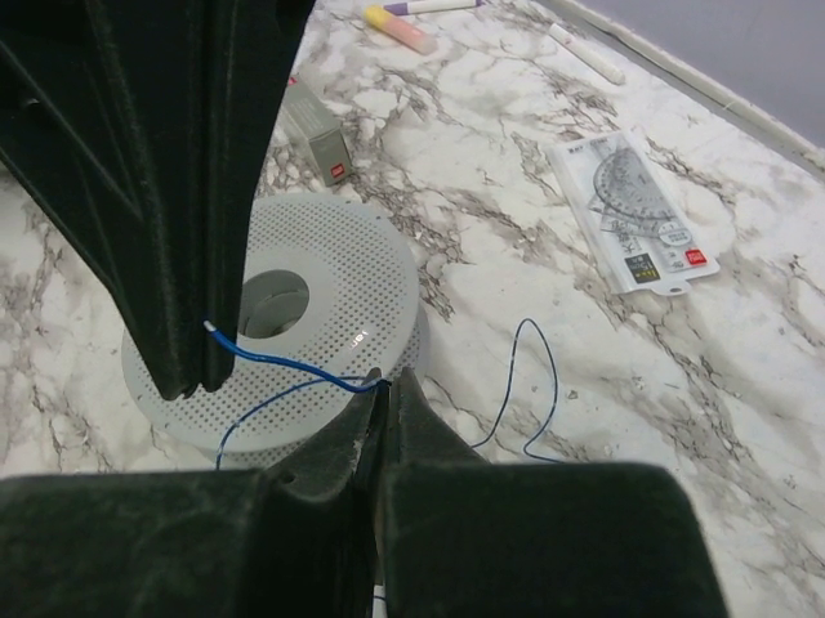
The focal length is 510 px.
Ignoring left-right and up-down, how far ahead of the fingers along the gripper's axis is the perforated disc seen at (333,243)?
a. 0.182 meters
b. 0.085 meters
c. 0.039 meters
a

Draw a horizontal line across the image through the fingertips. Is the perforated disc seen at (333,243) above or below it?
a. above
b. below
a

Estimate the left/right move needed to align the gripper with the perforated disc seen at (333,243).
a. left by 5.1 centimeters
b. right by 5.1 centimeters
a

